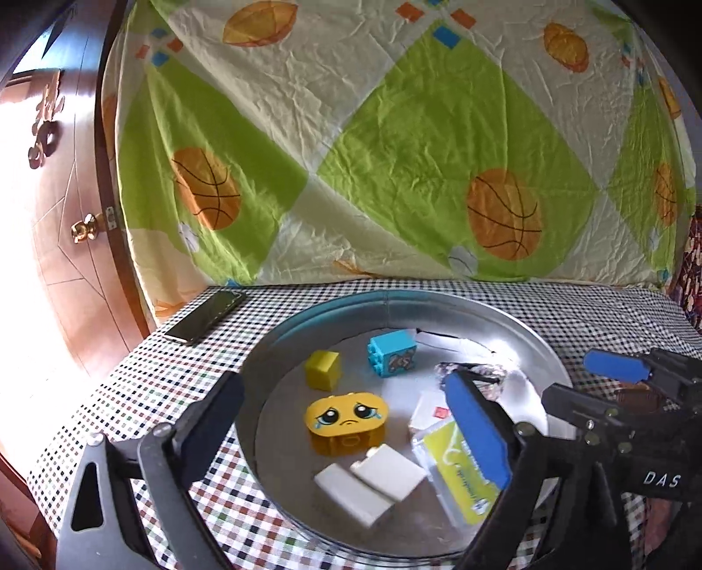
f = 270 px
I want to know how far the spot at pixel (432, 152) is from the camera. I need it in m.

0.340

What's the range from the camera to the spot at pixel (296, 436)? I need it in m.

0.205

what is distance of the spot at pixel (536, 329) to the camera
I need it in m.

0.308

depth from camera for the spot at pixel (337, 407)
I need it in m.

0.193

